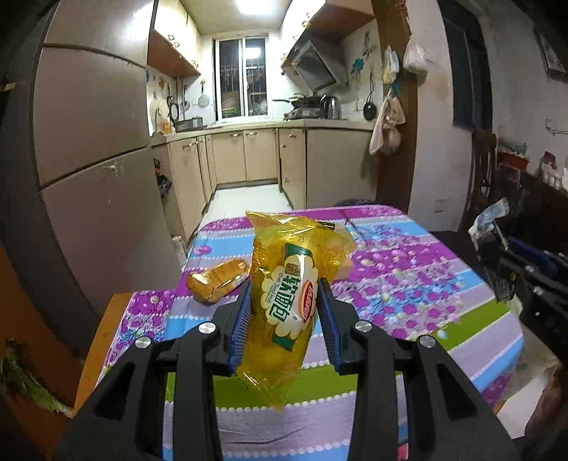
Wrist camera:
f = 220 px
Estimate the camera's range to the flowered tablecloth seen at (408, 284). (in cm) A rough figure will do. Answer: 33 cm
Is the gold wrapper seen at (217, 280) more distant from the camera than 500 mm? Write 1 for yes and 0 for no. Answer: 0
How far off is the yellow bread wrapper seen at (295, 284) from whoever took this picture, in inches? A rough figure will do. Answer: 4 in
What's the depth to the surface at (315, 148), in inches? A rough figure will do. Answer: 48 in
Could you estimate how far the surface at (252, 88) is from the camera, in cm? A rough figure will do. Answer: 264 cm
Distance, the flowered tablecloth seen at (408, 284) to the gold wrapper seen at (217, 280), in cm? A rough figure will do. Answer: 32 cm
